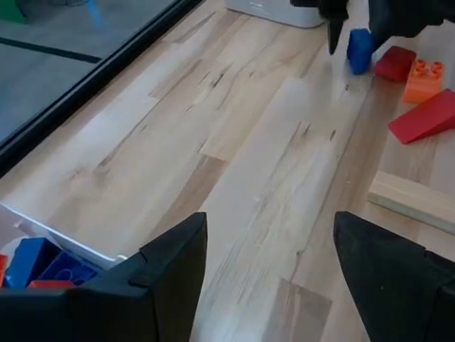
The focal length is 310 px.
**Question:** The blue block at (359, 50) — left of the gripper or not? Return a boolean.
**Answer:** False

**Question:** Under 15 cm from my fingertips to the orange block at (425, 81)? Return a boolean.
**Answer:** False

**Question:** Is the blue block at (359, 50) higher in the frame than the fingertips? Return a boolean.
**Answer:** True.

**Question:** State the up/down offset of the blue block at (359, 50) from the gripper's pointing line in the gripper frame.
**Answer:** Up 6.8 cm.

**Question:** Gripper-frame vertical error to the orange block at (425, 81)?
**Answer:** Up 3.8 cm.

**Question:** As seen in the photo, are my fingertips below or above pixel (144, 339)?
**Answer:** Above.

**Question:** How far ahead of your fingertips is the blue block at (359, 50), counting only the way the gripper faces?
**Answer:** 28.1 cm.

